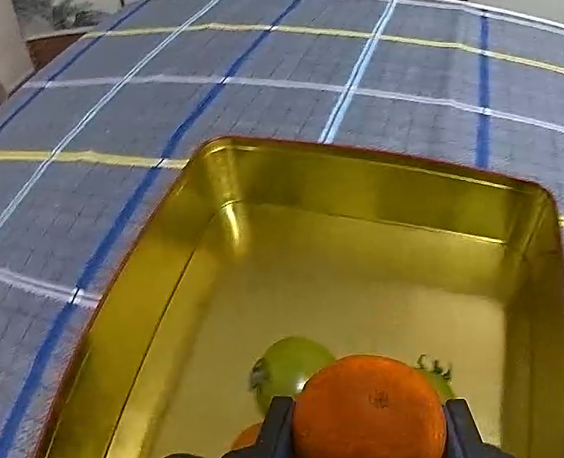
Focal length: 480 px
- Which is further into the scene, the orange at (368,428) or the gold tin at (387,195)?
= gold tin
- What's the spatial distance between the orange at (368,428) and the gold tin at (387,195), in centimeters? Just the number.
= 15.8
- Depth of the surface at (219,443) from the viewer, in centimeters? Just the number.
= 18.1
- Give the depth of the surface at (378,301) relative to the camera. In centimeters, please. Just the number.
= 21.9
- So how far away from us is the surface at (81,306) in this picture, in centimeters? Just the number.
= 23.7
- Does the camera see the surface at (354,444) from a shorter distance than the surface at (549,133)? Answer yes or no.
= Yes.
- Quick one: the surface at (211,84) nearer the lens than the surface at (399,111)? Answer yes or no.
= No.
